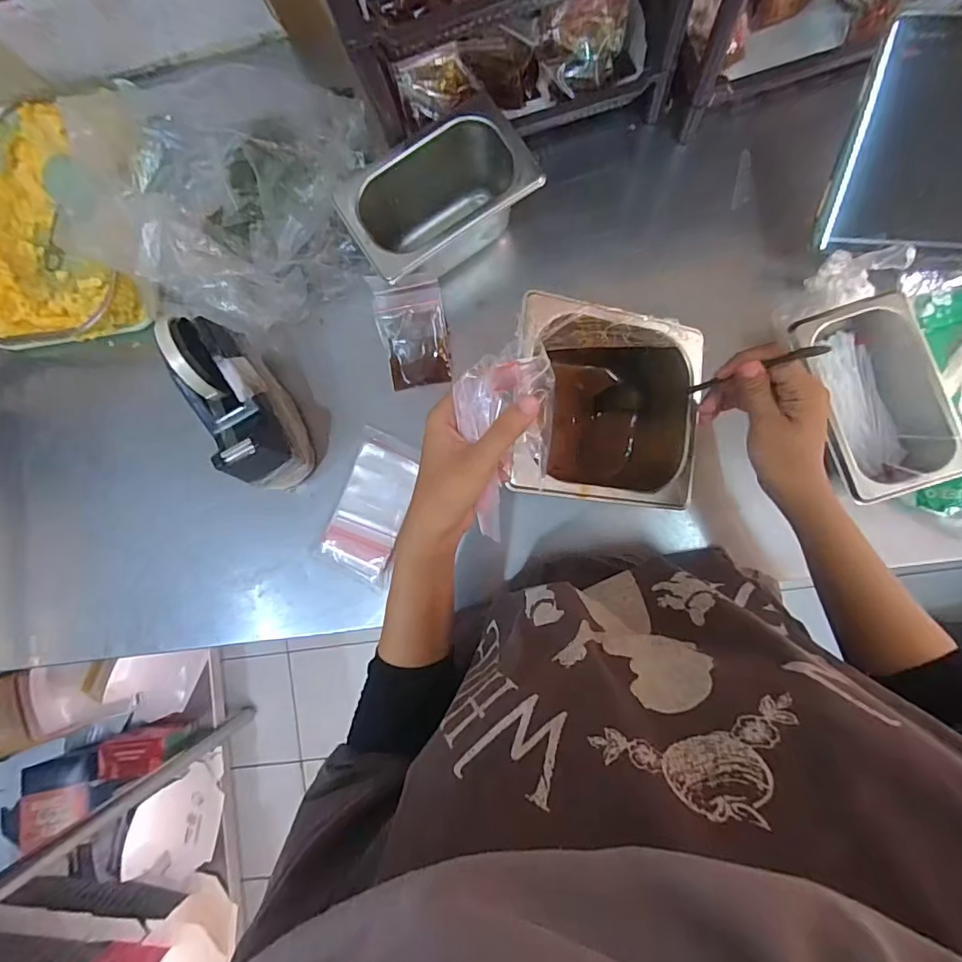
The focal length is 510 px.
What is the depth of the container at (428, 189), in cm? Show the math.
Edge pixels: (360, 250), (524, 140)
Actual size ≈ 19.6 cm
Apparent size = √((524 − 360)² + (250 − 140)²) = 197 px
Depth = focal length × actual size ÷ apparent size = 510 × 19.6 ÷ 197 = 50.7 cm
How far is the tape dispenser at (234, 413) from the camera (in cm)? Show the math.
Edge pixels: (198, 317), (281, 490)
Actual size ≈ 19.4 cm
Apparent size = √((281 − 198)² + (490 − 317)²) = 192 px
Depth = focal length × actual size ÷ apparent size = 510 × 19.4 ÷ 192 = 51.5 cm
